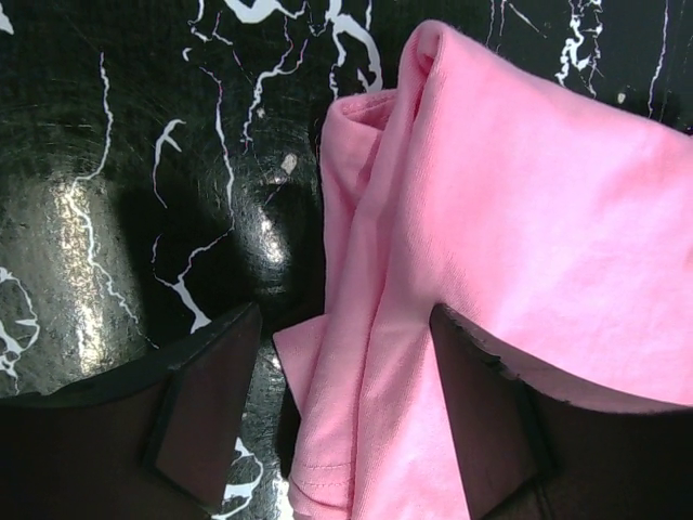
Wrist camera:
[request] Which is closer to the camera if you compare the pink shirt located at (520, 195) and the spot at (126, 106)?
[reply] The spot at (126, 106)
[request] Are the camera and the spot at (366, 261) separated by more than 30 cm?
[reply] No
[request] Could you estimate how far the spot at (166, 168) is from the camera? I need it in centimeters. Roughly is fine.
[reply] 13 cm
